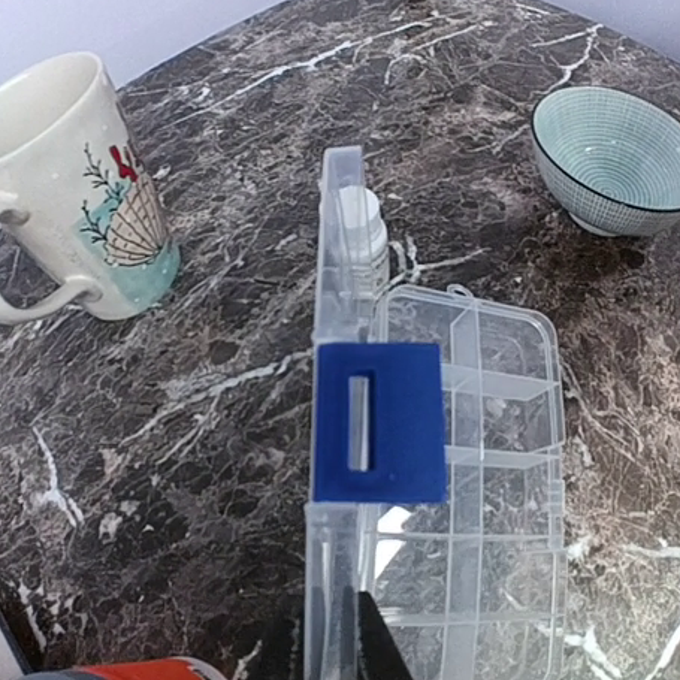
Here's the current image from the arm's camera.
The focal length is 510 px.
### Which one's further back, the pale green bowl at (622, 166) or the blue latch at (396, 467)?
The pale green bowl.

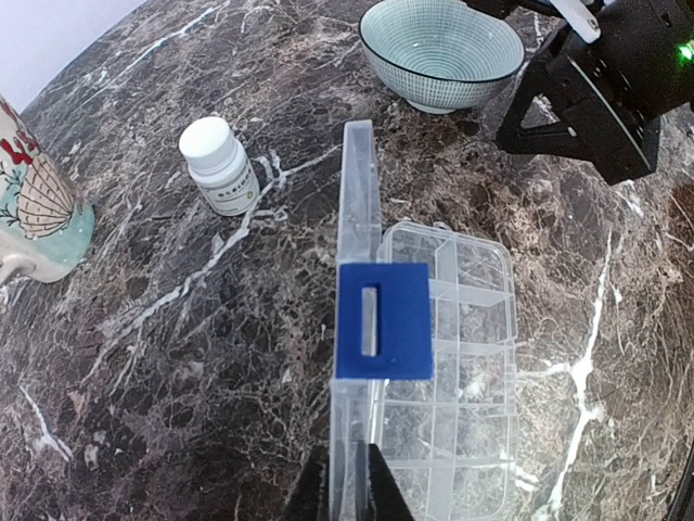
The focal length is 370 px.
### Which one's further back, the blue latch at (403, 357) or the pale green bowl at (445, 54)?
The pale green bowl.

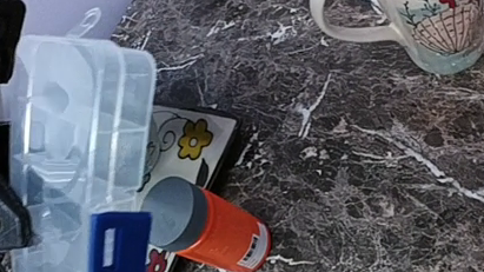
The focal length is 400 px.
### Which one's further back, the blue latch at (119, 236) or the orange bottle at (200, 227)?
The orange bottle.

